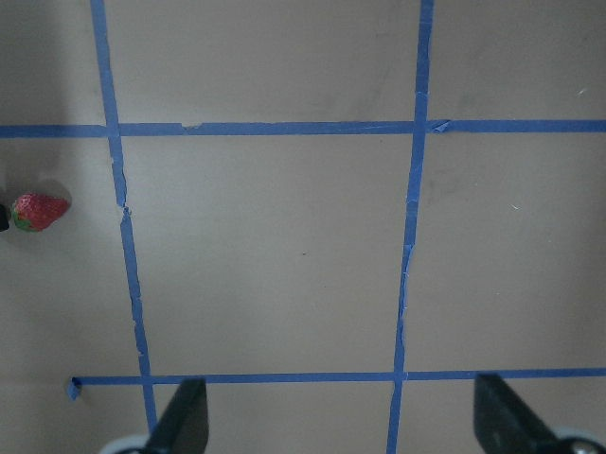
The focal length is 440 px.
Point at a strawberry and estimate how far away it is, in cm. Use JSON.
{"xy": [36, 212], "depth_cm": 34.0}
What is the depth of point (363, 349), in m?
0.418
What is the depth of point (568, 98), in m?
0.347
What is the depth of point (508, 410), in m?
0.120
